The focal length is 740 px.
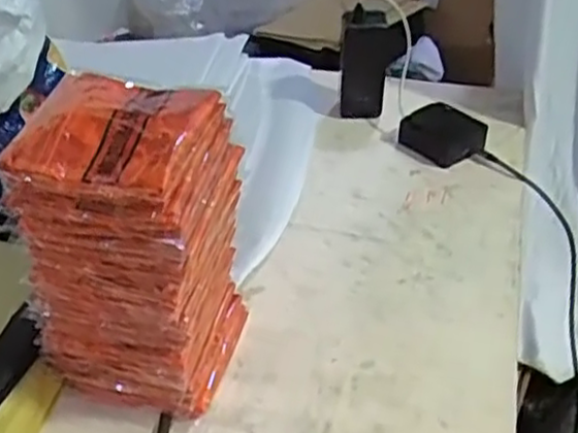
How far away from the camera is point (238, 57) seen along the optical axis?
3.579 ft

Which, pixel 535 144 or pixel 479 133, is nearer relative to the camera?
pixel 479 133

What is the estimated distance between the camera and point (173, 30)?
4.975ft

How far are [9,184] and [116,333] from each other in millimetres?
149

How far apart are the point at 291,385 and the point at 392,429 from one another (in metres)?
0.090

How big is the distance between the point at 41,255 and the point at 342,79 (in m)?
0.572

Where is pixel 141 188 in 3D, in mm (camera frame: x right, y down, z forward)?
(-93, -18, 459)

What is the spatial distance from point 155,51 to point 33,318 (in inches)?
24.58

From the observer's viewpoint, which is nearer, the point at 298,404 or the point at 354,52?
the point at 298,404

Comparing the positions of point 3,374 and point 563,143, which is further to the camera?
point 563,143

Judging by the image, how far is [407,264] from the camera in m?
0.755

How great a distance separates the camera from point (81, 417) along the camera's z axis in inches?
24.17

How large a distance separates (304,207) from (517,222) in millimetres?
217

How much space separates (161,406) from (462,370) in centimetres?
25.8

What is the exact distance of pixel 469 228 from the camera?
0.795 m

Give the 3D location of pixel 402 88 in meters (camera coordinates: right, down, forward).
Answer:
(0.143, -0.166, 0.963)

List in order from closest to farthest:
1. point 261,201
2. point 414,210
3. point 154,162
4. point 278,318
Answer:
1. point 154,162
2. point 278,318
3. point 414,210
4. point 261,201

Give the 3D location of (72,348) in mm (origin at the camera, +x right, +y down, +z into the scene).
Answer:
(-175, 108, 587)

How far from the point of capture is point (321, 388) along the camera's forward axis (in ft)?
2.127

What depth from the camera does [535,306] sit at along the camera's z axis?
113.3cm

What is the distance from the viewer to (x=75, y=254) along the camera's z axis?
1.669 ft

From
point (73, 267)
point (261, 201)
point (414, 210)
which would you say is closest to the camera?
point (73, 267)

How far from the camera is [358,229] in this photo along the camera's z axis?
80.6cm
